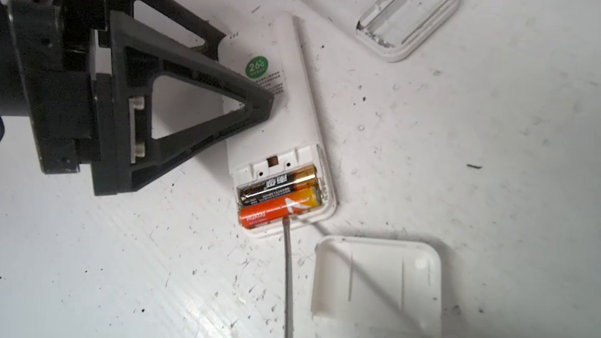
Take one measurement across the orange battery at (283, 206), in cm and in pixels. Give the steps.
True size: about 4.3 cm
Edges: (240, 220), (319, 195)
Size in the image = sqrt((319 - 240)^2 + (220 - 195)^2) = 83 px
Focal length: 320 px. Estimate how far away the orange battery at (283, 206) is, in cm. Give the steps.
Distance from the camera = focal length * true size / size in the image = 320 * 4.3 / 83 = 16.6 cm
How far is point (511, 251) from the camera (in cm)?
13.4
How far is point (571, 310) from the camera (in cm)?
12.2
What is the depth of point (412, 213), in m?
0.151
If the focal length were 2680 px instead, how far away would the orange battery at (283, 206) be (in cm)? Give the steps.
Distance from the camera = focal length * true size / size in the image = 2680 * 4.3 / 83 = 138.8 cm
